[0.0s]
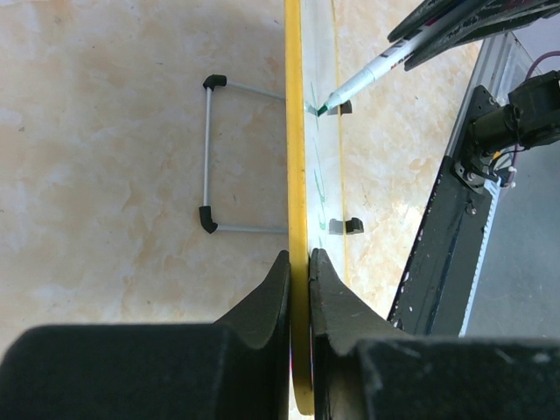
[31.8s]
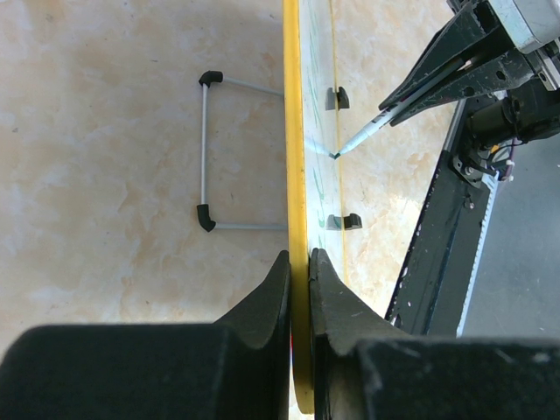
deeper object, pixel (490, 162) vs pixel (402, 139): Pixel (490, 162).
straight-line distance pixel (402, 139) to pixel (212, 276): 32.3cm.
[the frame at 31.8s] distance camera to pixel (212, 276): 34.8cm.
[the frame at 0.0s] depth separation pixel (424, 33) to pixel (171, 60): 18.3cm.
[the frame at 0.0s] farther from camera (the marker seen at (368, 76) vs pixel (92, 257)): Pixel (92, 257).
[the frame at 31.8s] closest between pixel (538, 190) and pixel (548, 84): Pixel (548, 84).
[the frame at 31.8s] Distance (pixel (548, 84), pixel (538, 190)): 55.4cm.
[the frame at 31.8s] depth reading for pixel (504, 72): 21.6cm.
